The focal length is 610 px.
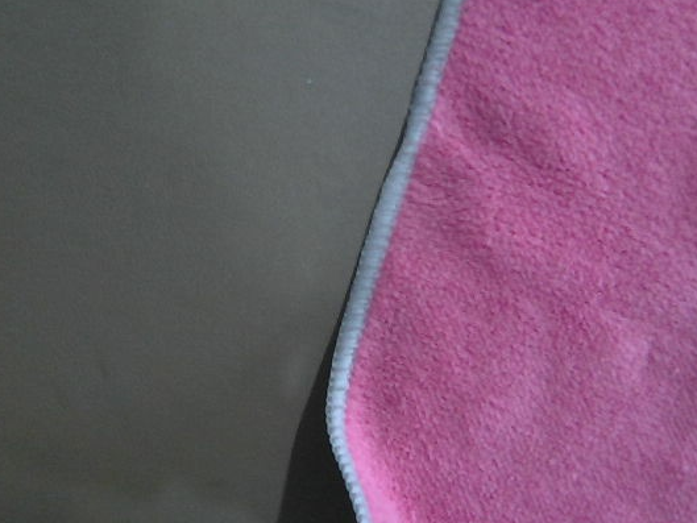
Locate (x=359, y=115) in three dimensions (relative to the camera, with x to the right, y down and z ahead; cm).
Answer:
(0.3, -4.1, 17.4)

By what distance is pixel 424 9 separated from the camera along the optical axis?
176mm

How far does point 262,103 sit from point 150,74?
0.031m

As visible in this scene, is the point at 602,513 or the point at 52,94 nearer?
the point at 52,94

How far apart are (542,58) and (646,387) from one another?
0.101 m

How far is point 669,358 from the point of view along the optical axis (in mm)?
185

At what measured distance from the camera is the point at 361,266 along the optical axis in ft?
0.570

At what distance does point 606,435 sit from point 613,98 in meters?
0.098

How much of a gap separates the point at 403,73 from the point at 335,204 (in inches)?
1.64

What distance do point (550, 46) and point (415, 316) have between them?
0.085m

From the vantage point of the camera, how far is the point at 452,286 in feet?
0.576

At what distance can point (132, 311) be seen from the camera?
0.168 m

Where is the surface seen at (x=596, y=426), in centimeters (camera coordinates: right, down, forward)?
(7.3, 4.9, 18.2)

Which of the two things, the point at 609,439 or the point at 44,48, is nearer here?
the point at 44,48

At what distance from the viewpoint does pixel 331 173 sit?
0.571 feet

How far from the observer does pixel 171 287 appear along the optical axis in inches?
6.67

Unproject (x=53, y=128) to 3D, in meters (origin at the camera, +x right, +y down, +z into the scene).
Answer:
(-0.080, -0.036, 0.164)

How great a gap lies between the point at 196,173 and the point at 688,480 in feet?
0.564

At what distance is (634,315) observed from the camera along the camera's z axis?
0.599ft

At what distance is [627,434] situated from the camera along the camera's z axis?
0.184m
